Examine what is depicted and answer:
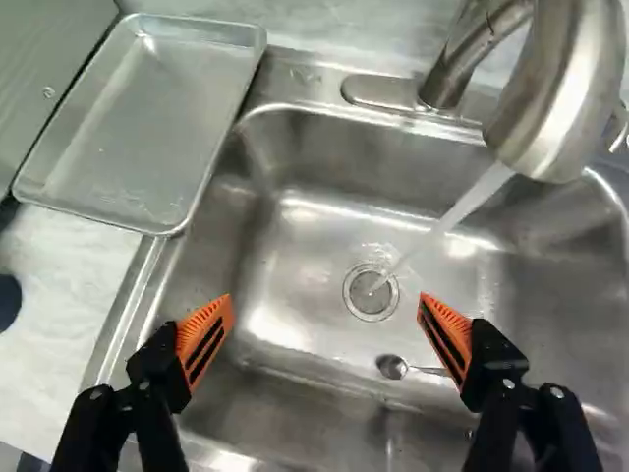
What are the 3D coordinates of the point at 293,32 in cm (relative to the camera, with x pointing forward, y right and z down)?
(32.6, -4.2, -30.6)

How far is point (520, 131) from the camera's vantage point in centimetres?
10.1

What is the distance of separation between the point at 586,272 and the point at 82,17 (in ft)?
2.353

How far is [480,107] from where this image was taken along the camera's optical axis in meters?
0.298

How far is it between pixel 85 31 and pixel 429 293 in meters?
0.648

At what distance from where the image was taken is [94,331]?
0.242 meters

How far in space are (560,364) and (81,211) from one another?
2.028ft

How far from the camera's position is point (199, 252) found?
28.8cm

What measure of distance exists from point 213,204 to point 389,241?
317mm

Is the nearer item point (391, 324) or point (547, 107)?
point (547, 107)

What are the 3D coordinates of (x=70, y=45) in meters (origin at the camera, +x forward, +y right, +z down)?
(0.266, -0.313, -0.249)

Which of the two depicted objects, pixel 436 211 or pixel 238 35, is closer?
pixel 238 35

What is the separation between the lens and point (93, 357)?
9.31 inches

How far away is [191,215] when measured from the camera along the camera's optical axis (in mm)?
242

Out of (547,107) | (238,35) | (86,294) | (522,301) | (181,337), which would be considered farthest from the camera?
(522,301)

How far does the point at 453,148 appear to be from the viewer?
0.307 meters

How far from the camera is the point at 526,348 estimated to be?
14.13 inches
